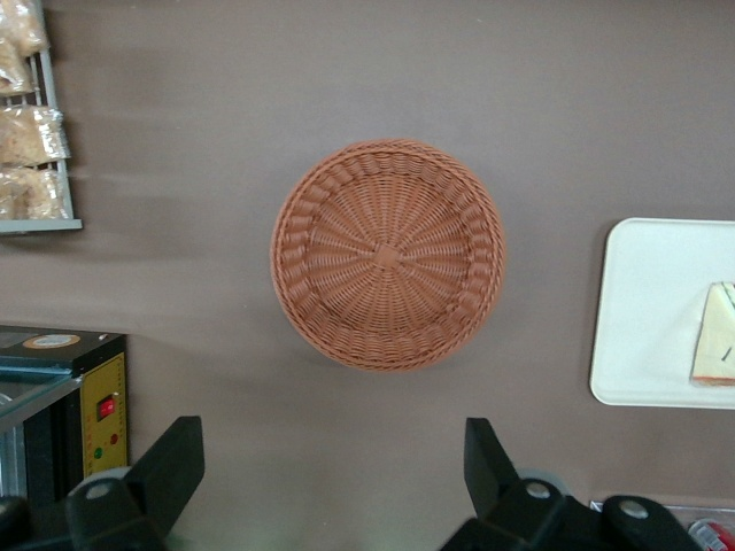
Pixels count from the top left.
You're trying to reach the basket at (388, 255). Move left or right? right
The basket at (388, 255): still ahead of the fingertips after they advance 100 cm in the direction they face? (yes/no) no
